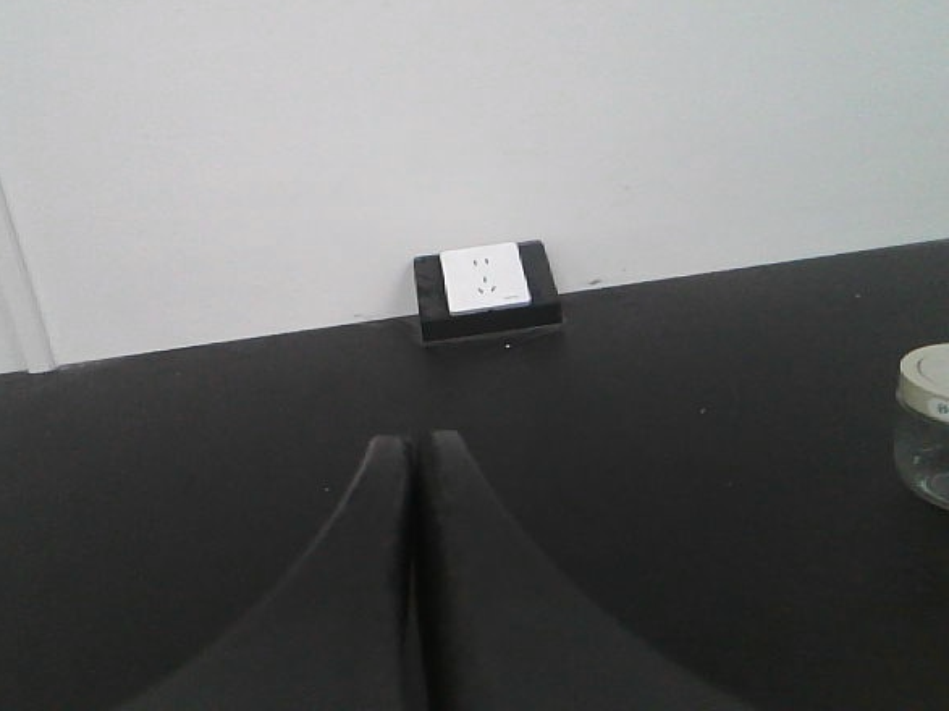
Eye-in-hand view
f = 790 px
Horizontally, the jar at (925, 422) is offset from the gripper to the right.
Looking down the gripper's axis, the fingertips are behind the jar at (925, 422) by 28.4 cm.
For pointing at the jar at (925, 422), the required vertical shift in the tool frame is down.
